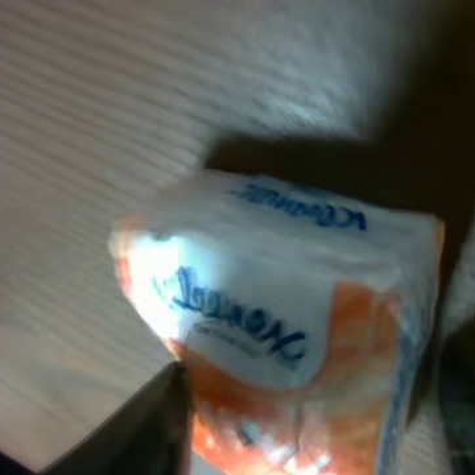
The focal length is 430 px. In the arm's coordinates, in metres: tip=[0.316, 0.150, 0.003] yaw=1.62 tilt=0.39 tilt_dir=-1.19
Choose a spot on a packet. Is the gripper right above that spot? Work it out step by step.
Packet: at (276, 272)
Where the gripper would land: (300, 392)
Gap right in the picture ≈ 0.001 m
Gap up in the picture ≈ 0.041 m
Picture right, in the arm's axes = (cos(yaw), sin(yaw)) = (cos(1.62), sin(1.62)) = (-0.049, 0.999)
Picture up, in the arm's axes = (-sin(yaw), cos(yaw)) = (-0.999, -0.049)
Move = gap right · picture right + gap up · picture up = 0.001 · (-0.049, 0.999) + 0.041 · (-0.999, -0.049) = (-0.041, -0.001) m
Target = tip + move = (0.316, 0.150) + (-0.041, -0.001) = (0.275, 0.149) m
Length of the move = √((-0.041)² + (-0.001)²) = 0.041 m
Lined up (within 0.02 m)? 0.041 ≥ 0.02, so no
